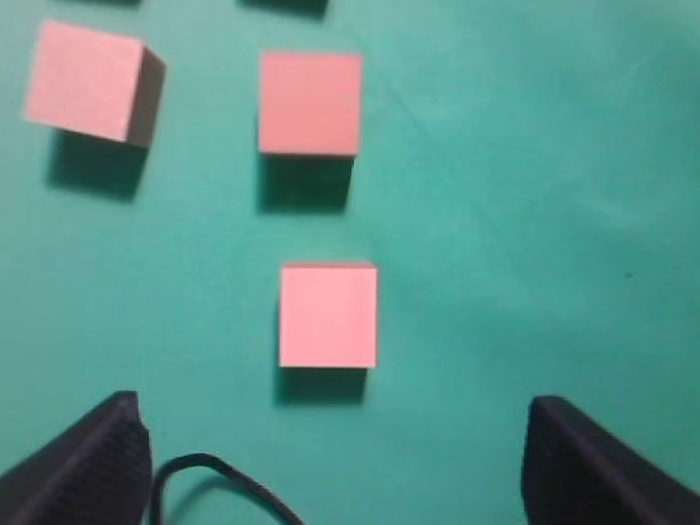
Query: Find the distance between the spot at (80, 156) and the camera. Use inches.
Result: I'd estimate 8.3 in.
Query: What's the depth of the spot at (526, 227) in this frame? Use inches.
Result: 8.7 in or so.
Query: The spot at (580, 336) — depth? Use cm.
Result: Its depth is about 22.3 cm.
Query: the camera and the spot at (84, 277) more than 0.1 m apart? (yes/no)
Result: Yes
